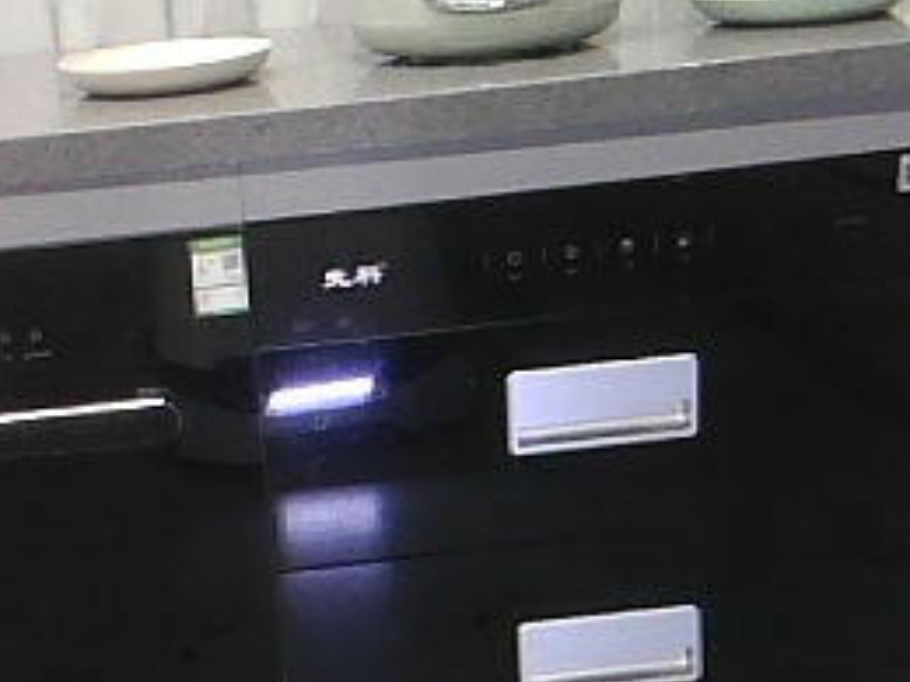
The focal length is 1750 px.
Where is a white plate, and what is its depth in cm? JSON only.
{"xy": [173, 64], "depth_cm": 147.7}
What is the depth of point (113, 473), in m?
1.47
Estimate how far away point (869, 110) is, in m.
1.41
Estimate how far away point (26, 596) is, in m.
1.50
